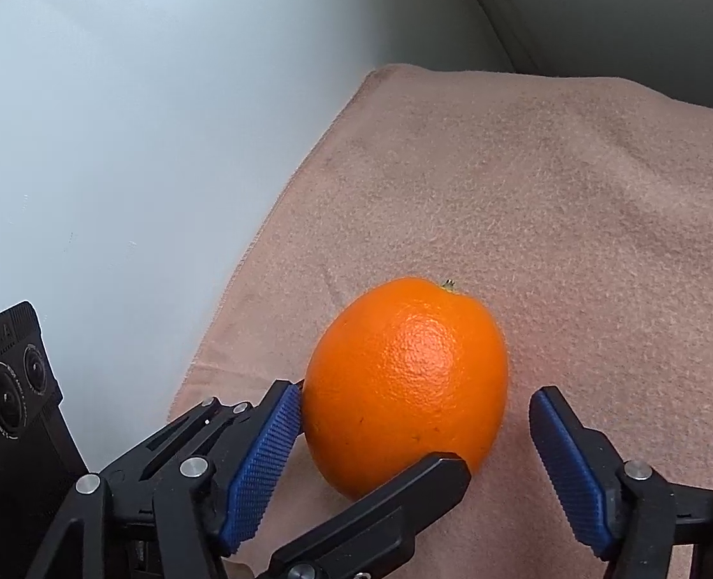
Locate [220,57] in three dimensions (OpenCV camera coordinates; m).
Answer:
(-0.084, -0.133, 0.190)

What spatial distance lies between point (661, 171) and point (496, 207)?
72mm

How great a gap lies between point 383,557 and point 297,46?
262mm

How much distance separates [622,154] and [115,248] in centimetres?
25.6

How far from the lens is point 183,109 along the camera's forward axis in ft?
0.626

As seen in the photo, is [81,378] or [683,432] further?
[81,378]

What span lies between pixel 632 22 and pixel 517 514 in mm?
328

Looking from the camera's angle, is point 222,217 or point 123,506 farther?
point 222,217

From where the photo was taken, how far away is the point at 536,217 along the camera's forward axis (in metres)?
0.142

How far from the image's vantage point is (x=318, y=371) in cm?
11.3

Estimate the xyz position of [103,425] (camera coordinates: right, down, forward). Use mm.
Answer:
(-176, 91, 216)

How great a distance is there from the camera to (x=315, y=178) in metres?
0.241

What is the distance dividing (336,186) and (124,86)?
0.460 feet

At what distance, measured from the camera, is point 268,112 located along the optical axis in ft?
0.736

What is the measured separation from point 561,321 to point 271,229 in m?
0.184

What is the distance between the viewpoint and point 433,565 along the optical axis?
4.62 inches

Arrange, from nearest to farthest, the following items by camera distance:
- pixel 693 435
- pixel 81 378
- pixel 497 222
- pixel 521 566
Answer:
pixel 693 435 < pixel 521 566 < pixel 497 222 < pixel 81 378

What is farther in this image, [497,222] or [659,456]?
[497,222]

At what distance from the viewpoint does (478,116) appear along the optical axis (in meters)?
0.179

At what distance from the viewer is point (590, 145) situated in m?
0.133

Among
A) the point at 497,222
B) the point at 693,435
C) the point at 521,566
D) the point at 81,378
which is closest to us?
the point at 693,435

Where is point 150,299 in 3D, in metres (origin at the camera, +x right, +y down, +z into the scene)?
(-0.128, 0.006, 0.219)

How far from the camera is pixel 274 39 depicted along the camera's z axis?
205mm
